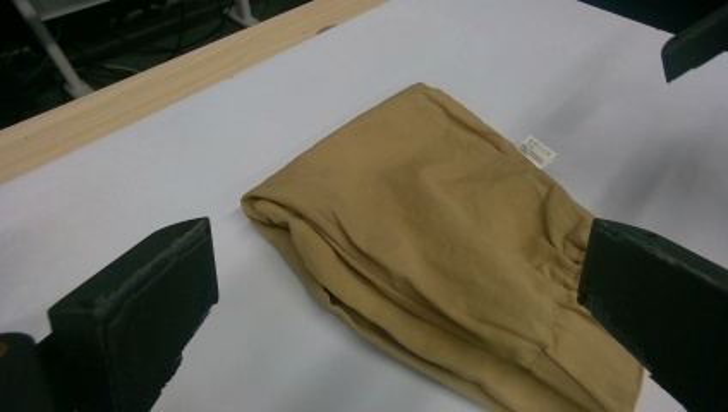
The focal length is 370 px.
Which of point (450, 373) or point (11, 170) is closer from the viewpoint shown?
point (450, 373)

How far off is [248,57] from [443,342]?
0.35 metres

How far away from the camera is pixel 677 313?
6.6 cm

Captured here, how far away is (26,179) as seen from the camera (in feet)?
0.85

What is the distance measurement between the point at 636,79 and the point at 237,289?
39.8 centimetres

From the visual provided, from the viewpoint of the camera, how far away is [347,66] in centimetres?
35.4

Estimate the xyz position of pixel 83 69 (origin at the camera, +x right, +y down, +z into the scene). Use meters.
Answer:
(-1.097, -0.534, 1.443)

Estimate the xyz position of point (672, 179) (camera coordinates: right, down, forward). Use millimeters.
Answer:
(233, -20, 279)

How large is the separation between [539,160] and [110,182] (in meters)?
0.30

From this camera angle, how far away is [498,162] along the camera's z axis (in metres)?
0.26

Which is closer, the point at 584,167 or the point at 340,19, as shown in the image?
the point at 584,167

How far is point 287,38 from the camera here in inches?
16.49

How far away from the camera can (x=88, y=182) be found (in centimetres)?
26.0

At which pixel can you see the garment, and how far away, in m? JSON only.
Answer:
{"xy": [447, 258], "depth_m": 0.203}

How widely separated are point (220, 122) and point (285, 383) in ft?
0.69

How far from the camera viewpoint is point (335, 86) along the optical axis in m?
0.33

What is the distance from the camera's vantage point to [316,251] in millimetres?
208

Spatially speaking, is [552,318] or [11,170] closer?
[552,318]
